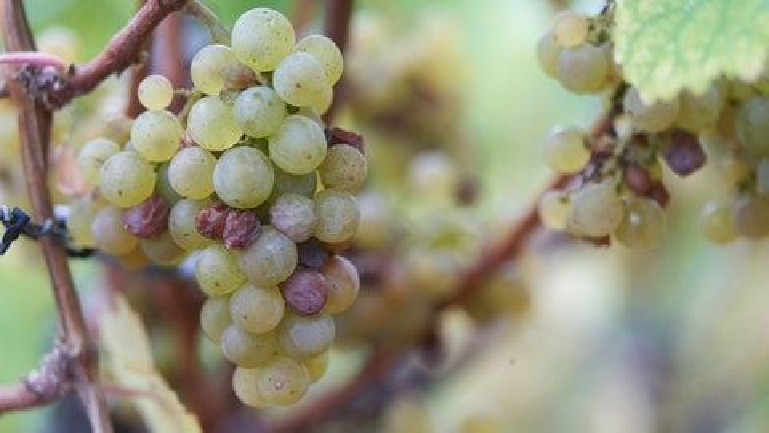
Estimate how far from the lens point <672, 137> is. ~44.2 centimetres
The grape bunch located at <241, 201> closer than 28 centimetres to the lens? no
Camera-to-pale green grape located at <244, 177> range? ~39.2 centimetres
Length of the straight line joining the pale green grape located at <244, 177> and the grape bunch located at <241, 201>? ~0.6 centimetres
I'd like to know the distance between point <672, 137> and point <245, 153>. ~11.4 centimetres
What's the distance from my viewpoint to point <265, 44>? ~39.5 centimetres
